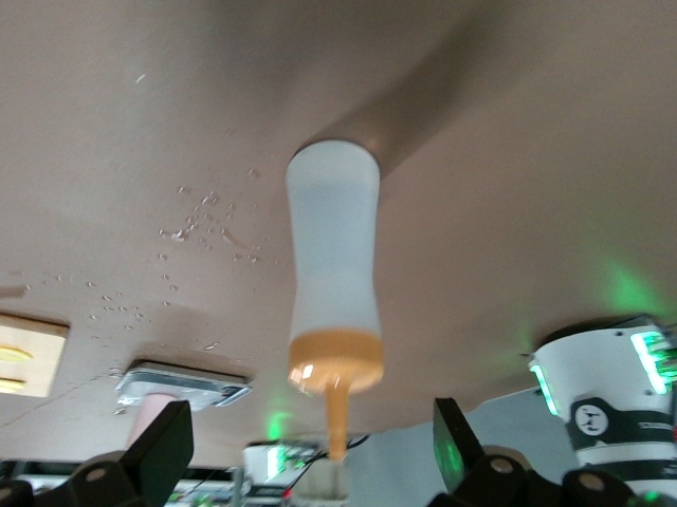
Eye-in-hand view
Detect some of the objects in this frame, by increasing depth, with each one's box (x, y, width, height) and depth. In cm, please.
1. white squeeze bottle: [287, 140, 97, 322], 21.3 cm
2. light wooden board: [0, 315, 69, 82], 53.7 cm
3. yellow round object: [0, 345, 34, 18], 55.9 cm

